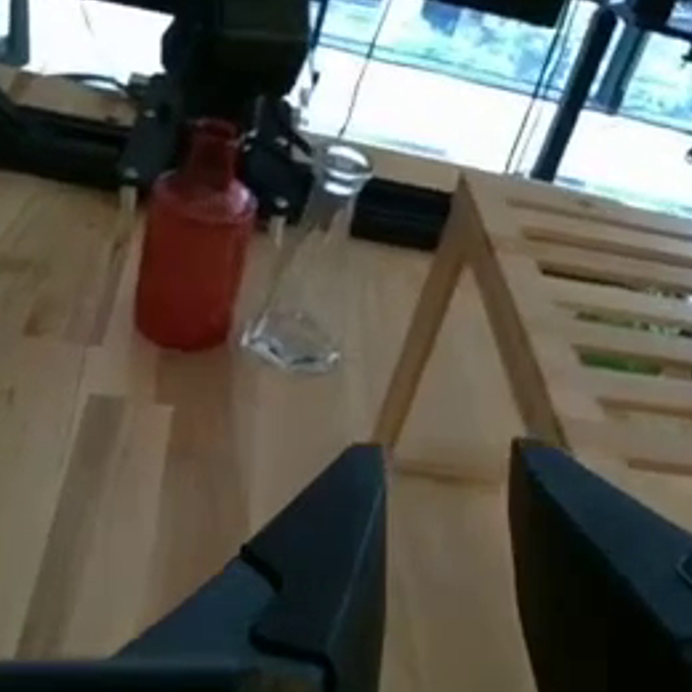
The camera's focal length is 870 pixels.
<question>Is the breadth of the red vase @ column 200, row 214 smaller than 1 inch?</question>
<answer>No</answer>
